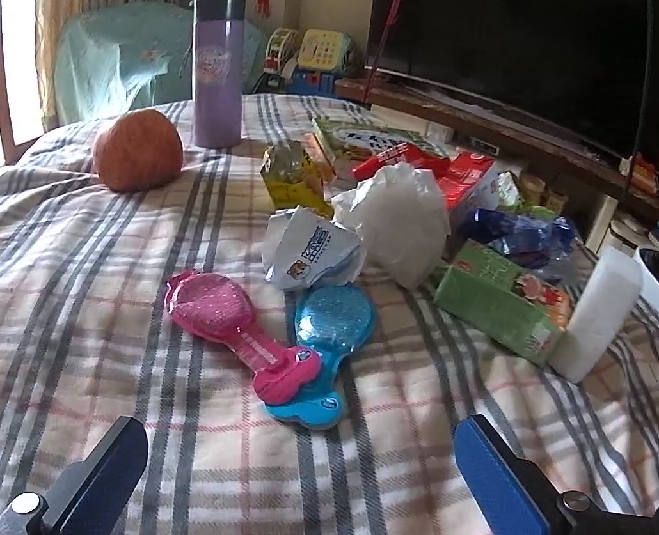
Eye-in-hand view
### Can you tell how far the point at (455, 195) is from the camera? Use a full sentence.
Along the camera's viewing axis, the point at (455, 195) is 31.4 centimeters out.

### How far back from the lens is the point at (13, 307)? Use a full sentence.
The distance between the lens and the point at (13, 307) is 20.7 centimeters.

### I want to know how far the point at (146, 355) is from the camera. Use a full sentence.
The camera's distance to the point at (146, 355) comes out to 20.5 centimeters.

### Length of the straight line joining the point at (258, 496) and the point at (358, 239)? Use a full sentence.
As the crow flies, the point at (258, 496) to the point at (358, 239) is 17.1 centimeters.

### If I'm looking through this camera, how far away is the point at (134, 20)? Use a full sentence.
The z-distance from the camera to the point at (134, 20) is 154.0 centimeters.

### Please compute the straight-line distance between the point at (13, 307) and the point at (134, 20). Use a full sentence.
The Euclidean distance from the point at (13, 307) to the point at (134, 20) measures 200.5 centimeters.

